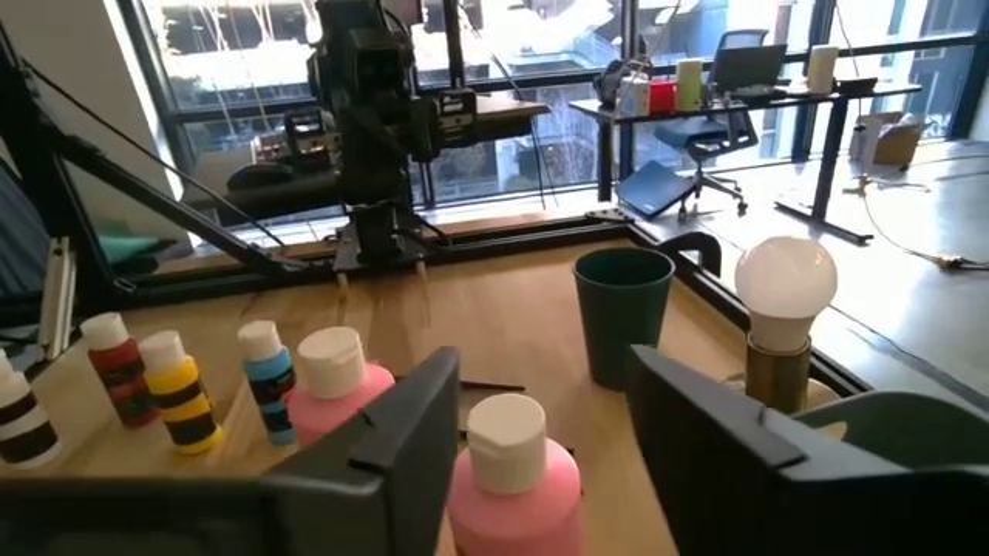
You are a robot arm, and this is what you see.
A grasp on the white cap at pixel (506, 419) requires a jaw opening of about 2.5 cm.
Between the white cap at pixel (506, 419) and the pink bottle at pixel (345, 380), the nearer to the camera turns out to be the white cap.
